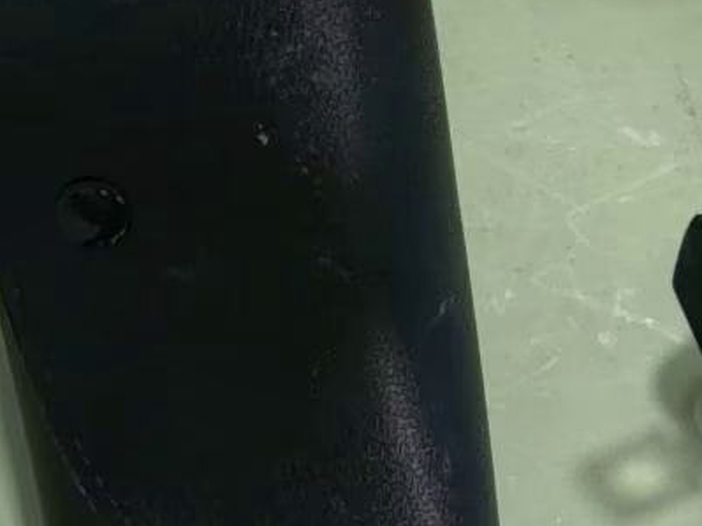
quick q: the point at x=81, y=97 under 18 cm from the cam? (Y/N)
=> Y
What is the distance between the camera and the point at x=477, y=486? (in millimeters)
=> about 167 mm
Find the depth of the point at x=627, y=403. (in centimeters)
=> about 20.9 cm
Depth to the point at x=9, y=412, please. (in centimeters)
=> about 18.4 cm
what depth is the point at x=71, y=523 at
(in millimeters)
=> about 174 mm
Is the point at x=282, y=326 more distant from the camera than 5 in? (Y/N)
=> Y
